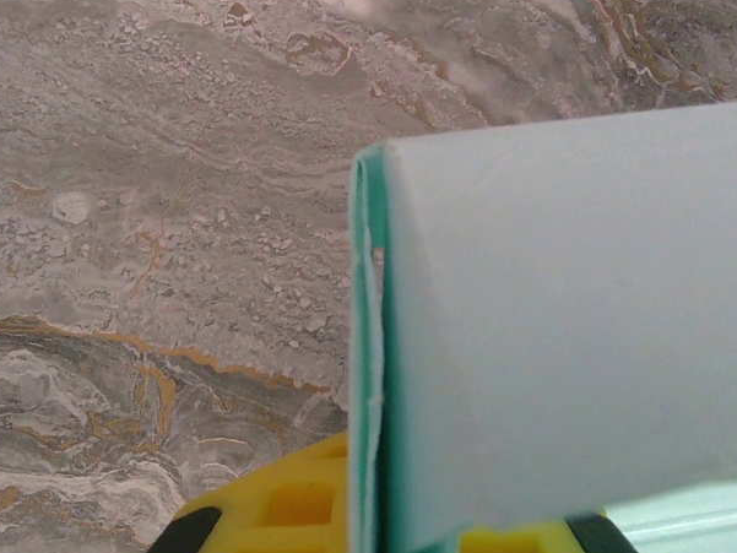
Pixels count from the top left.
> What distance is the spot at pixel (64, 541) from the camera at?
Depth: 5.3 inches.
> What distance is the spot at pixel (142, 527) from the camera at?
Depth: 5.4 inches.
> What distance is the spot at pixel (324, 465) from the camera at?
Depth: 3.0 inches.
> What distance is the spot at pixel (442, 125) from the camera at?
Depth: 6.7 inches.
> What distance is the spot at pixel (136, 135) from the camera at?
Depth: 6.1 inches.
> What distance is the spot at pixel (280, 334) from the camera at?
Depth: 6.0 inches.
